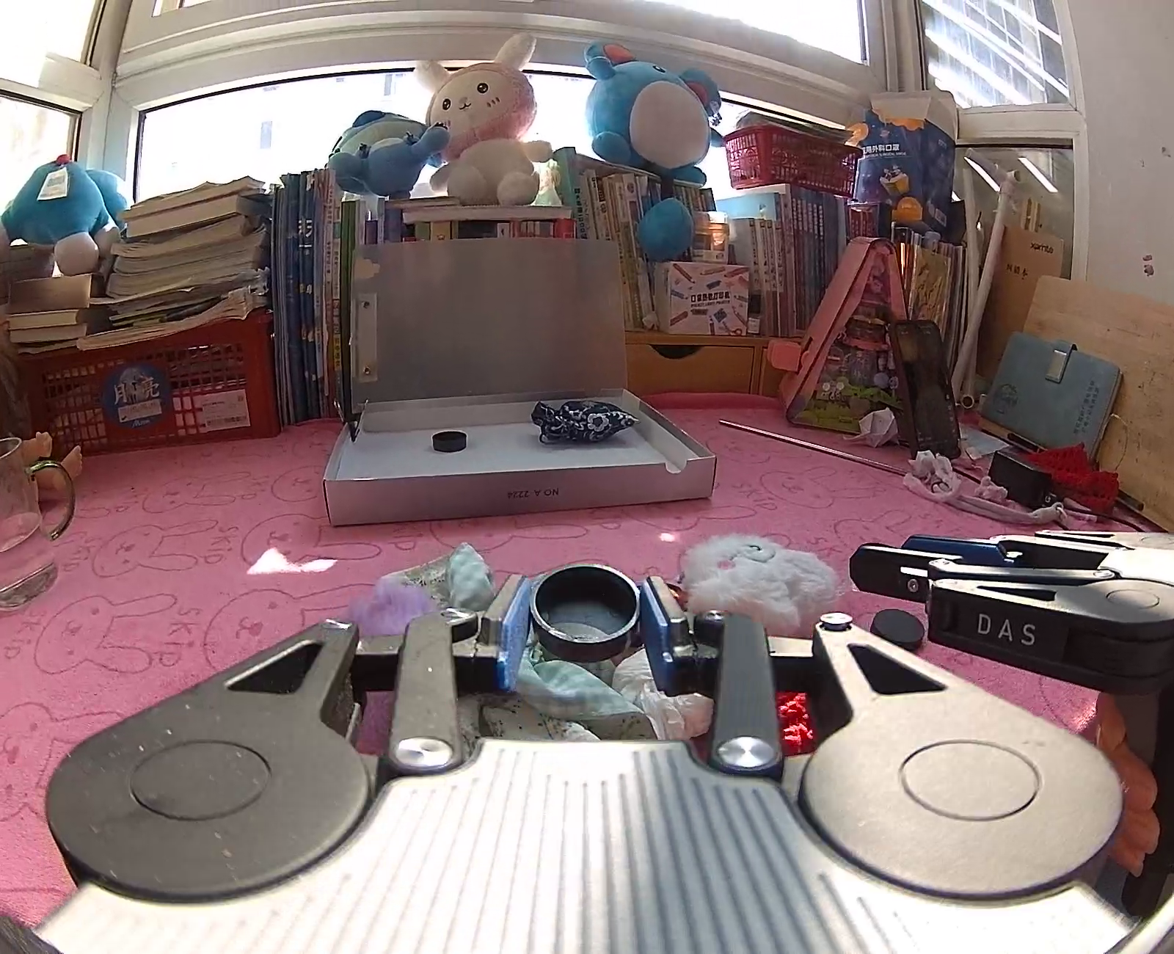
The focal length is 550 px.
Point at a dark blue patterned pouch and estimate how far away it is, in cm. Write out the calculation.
Location: (583, 422)
Edge pixels: (533, 424), (637, 418)
Apparent span = √((637 − 533)² + (424 − 418)²) = 104 px
Actual span ≈ 10.4 cm
Distance from the camera = focal length × actual span / apparent span = 550 × 10.4 / 104 = 55.0 cm
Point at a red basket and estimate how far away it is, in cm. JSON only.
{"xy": [147, 389], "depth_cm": 48.8}
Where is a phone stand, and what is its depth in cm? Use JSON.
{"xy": [924, 389], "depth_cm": 54.3}
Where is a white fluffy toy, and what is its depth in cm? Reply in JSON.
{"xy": [763, 580], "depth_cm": 25.4}
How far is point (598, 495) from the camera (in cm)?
41.2
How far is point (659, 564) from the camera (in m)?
0.344
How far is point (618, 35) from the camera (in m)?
0.670
